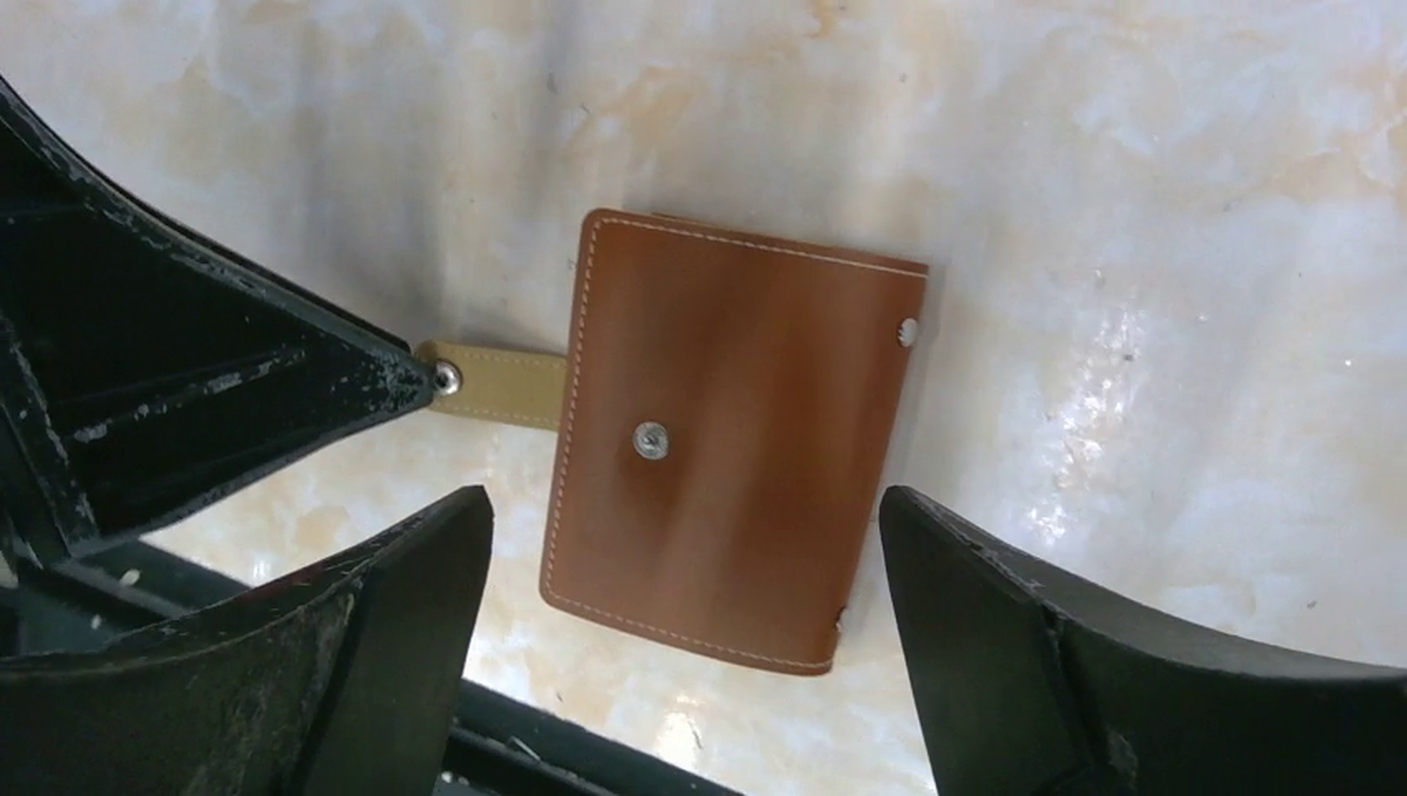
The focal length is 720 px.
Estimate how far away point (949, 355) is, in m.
0.172
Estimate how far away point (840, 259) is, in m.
0.158
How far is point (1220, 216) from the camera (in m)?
0.153
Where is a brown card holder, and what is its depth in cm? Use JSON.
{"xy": [740, 349], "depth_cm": 16.6}
